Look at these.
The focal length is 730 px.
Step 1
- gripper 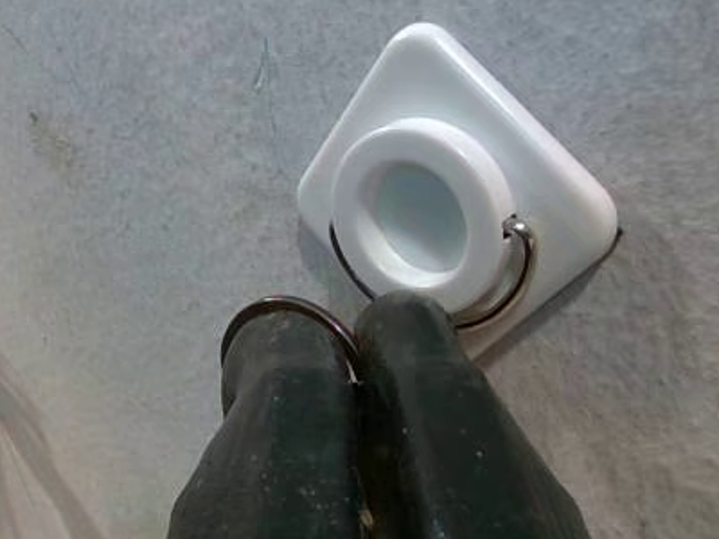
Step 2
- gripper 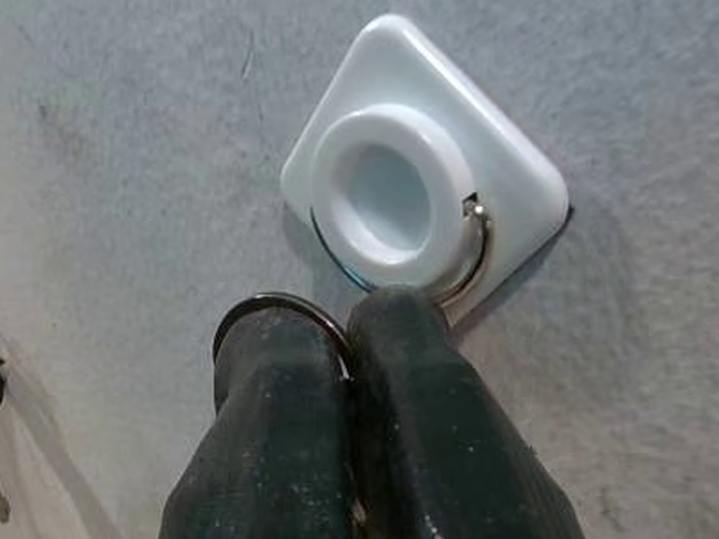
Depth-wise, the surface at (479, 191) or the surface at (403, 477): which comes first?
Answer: the surface at (403, 477)
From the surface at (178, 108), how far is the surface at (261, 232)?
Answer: ~3.1cm
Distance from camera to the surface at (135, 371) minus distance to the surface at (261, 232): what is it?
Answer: ~5.7cm
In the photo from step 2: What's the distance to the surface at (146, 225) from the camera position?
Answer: ~17.1cm
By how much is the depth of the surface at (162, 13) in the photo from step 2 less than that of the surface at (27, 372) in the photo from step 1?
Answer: 9.5cm
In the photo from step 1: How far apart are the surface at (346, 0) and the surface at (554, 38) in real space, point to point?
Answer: ~3.3cm
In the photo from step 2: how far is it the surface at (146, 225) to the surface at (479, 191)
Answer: ~9.6cm
